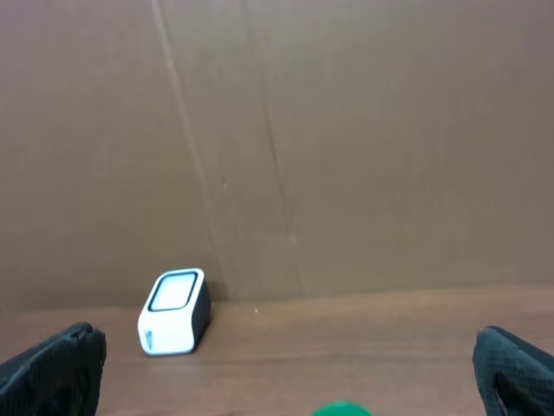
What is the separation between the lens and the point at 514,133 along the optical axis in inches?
20.04

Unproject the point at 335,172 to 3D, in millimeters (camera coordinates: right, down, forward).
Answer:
(94, -56, 595)

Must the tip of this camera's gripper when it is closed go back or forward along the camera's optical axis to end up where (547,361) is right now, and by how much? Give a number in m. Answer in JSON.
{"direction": "back", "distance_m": 0.025}

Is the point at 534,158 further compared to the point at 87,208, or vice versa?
the point at 87,208

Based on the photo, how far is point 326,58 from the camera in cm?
54.2

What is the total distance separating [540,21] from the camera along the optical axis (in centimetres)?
45.9

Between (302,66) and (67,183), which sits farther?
(67,183)

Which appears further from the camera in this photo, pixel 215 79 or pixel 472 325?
pixel 215 79

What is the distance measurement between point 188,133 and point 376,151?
1.023 ft

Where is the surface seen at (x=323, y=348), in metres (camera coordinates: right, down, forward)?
(0.067, 0.199, 0.529)

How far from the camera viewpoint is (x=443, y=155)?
544 millimetres

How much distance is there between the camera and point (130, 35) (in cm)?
60.9

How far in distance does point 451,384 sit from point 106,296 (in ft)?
2.264

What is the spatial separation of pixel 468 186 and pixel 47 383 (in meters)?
0.582

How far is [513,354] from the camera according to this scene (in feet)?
0.251

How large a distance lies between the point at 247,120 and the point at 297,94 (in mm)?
91

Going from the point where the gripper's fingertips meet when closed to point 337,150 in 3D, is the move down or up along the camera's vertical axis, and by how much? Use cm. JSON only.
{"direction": "up", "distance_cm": 12.4}

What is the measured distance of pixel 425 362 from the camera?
0.462 m

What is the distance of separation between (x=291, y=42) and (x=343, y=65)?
0.084 m

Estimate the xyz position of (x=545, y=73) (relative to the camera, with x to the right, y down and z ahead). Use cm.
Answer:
(35.8, -18.0, 47.6)

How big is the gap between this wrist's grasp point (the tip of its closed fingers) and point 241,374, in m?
0.465

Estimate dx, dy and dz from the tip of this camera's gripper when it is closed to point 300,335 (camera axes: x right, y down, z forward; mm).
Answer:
(32, 160, 476)

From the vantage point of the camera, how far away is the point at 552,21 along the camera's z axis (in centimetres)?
45.6

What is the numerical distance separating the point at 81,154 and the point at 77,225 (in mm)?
154

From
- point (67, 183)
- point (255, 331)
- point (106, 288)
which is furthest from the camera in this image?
point (106, 288)

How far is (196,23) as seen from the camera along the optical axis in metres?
0.575

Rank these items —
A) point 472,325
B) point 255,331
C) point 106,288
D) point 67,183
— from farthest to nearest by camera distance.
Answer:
1. point 106,288
2. point 67,183
3. point 255,331
4. point 472,325
